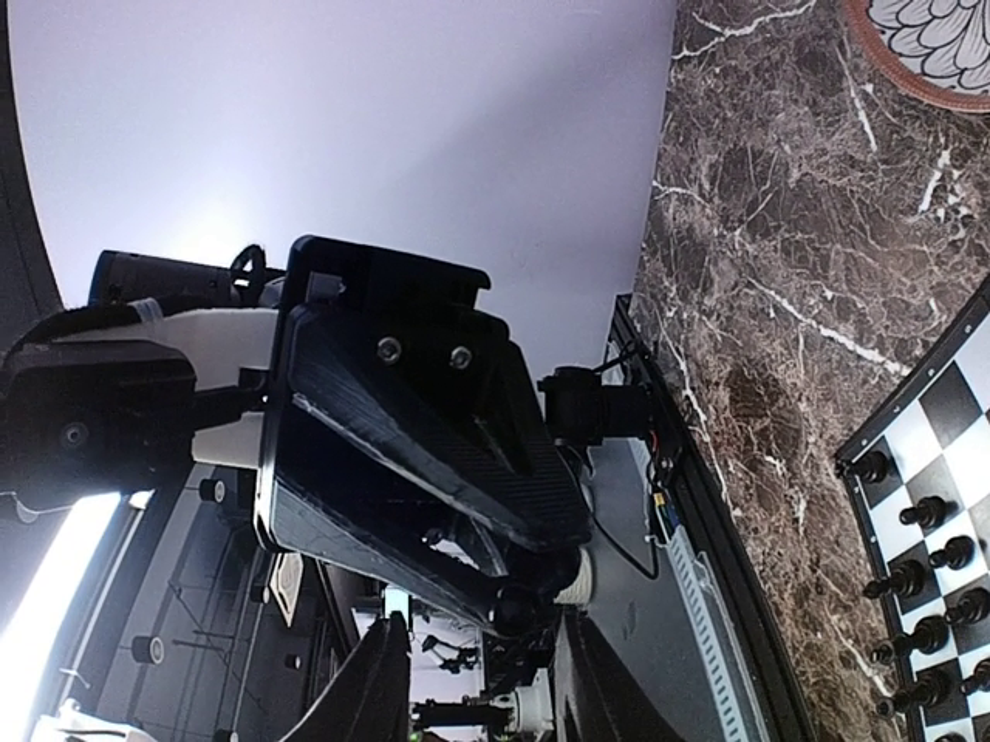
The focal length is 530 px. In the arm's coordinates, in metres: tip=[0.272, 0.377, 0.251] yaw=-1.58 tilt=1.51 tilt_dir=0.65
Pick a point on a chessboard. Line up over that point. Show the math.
Chessboard: pixel (916, 464)
Going straight down, the gripper lands at: (485, 641)
Gap right in the image ≈ -0.074 m (measured parallel to the ground, though from here the point appears right of the landing spot)
Gap up in the image ≈ 0.052 m
Image right, in the arm's axes = (cos(yaw), sin(yaw)) = (cos(-1.58), sin(-1.58)) = (-0.009, -1.000)
Image up, in the arm's axes = (-sin(yaw), cos(yaw)) = (1.000, -0.009)
Move = gap right * image right + gap up * image up = -0.074 * (-0.009, -1.000) + 0.052 * (1.000, -0.009) = (0.053, 0.074) m
New position = tip + move = (0.272, 0.377) + (0.053, 0.074) = (0.325, 0.451) m
Distance to move = sqrt(0.053^2 + 0.074^2) = 0.091 m
Lined up before the move (within 0.02 m)? 0.091 >= 0.02, so no
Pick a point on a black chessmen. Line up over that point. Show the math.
Black chessmen: pixel (905, 580)
Going straight down, the gripper lands at: (485, 641)
Gap right in the image ≈ -0.089 m (measured parallel to the ground, though from here the point appears right of the landing spot)
Gap up in the image ≈ -0.004 m
Image right, in the arm's axes = (cos(yaw), sin(yaw)) = (cos(-1.58), sin(-1.58)) = (-0.009, -1.000)
Image up, in the arm's axes = (-sin(yaw), cos(yaw)) = (1.000, -0.009)
Move = gap right * image right + gap up * image up = -0.089 * (-0.009, -1.000) + (-0.004) * (1.000, -0.009) = (-0.003, 0.089) m
New position = tip + move = (0.272, 0.377) + (-0.003, 0.089) = (0.269, 0.466) m
Distance to move = sqrt((-0.003)^2 + 0.089^2) = 0.089 m
Lined up before the move (within 0.02 m)? 0.089 >= 0.02, so no
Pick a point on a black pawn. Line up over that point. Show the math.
Black pawn: pixel (930, 513)
Going straight down, the gripper lands at: (485, 641)
Gap right in the image ≈ -0.067 m (measured parallel to the ground, though from here the point appears right of the landing spot)
Gap up in the image ≈ 0.025 m
Image right, in the arm's axes = (cos(yaw), sin(yaw)) = (cos(-1.58), sin(-1.58)) = (-0.009, -1.000)
Image up, in the arm's axes = (-sin(yaw), cos(yaw)) = (1.000, -0.009)
Move = gap right * image right + gap up * image up = -0.067 * (-0.009, -1.000) + 0.025 * (1.000, -0.009) = (0.026, 0.067) m
New position = tip + move = (0.272, 0.377) + (0.026, 0.067) = (0.298, 0.444) m
Distance to move = sqrt(0.026^2 + 0.067^2) = 0.072 m
Lined up before the move (within 0.02 m)? 0.072 >= 0.02, so no
